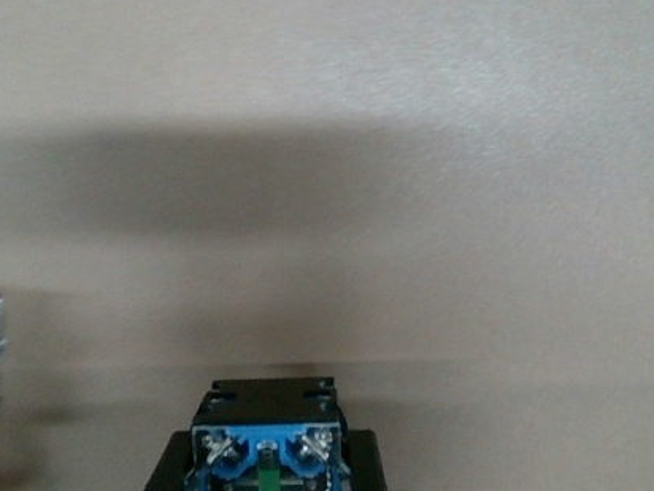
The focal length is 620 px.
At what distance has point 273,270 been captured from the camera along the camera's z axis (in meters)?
0.169

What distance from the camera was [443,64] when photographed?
6.31 inches

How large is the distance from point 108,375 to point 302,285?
0.202 feet

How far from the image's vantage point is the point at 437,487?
0.181 m

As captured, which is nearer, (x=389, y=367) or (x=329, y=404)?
(x=329, y=404)

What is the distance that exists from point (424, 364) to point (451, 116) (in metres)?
0.069

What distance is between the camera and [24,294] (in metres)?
0.169

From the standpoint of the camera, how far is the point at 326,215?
167 mm

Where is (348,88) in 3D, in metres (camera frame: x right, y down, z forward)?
(0.006, -0.041, 0.161)

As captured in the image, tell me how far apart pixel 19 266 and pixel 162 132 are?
0.055 metres

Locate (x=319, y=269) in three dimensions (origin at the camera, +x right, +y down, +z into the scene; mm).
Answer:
(-2, 7, 169)

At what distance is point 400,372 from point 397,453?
0.081 ft

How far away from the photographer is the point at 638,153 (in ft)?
0.541

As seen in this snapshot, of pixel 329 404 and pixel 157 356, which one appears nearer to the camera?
pixel 329 404

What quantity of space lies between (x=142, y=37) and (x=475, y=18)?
0.087 m

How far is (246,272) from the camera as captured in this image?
169 millimetres

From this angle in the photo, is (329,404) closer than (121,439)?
Yes

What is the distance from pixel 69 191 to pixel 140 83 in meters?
0.035

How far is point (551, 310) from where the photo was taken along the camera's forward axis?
172 millimetres

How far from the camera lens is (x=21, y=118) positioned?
0.161 m

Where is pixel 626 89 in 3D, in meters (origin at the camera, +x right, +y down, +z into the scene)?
(0.079, -0.041, 0.162)
